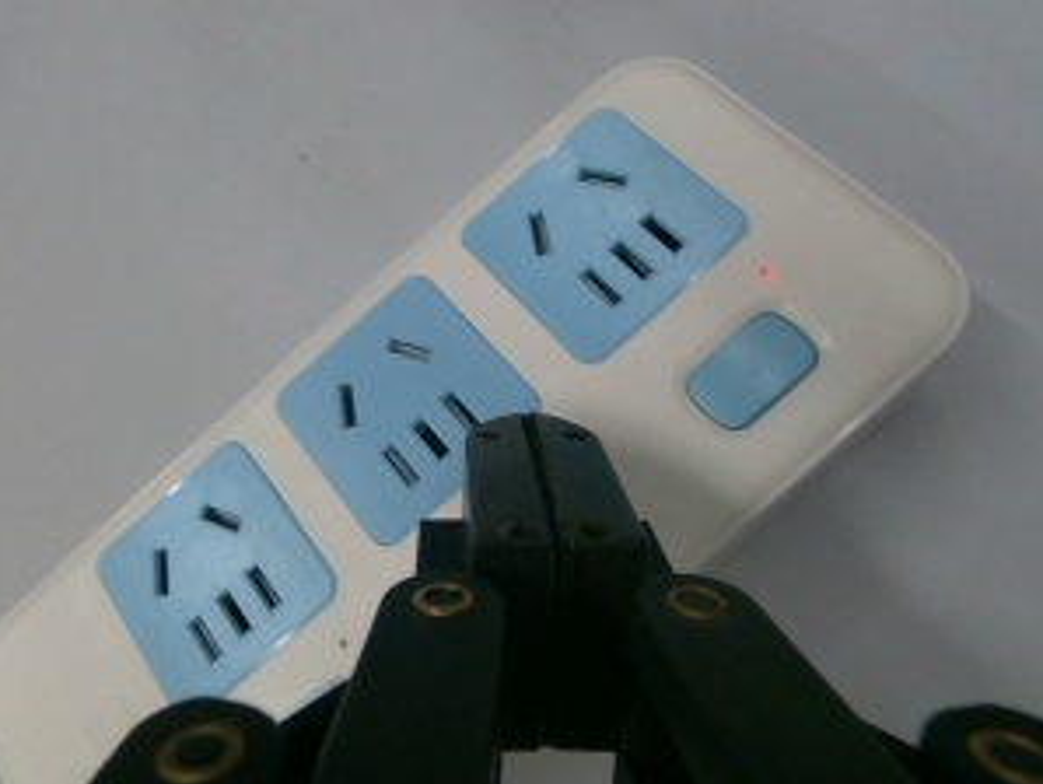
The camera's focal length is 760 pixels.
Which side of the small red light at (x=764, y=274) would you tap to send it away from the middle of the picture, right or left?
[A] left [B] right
[A] left
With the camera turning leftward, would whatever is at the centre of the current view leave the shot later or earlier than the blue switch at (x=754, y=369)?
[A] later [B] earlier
[A] later
